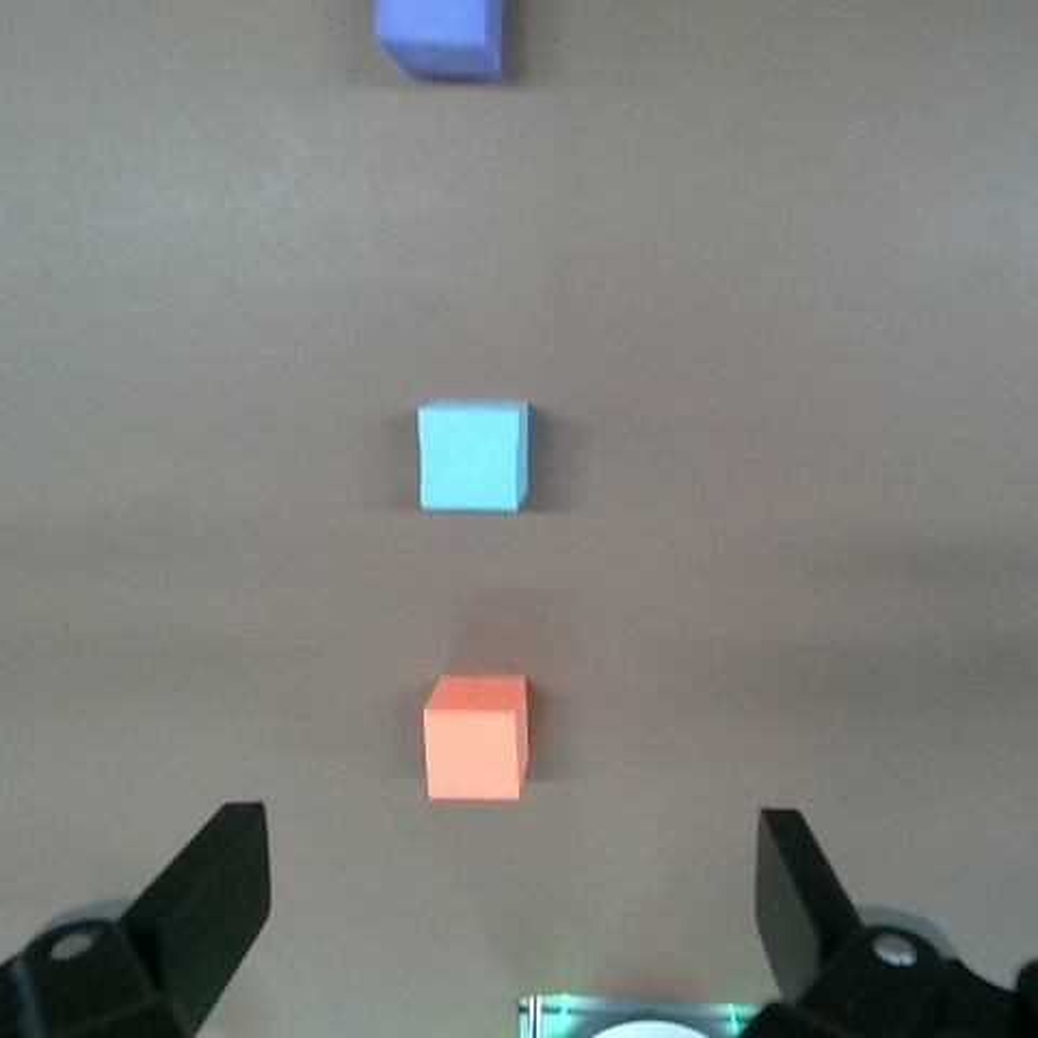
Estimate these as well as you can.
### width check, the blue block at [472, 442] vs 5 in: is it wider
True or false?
false

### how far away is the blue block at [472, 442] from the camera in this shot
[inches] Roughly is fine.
about 19 in

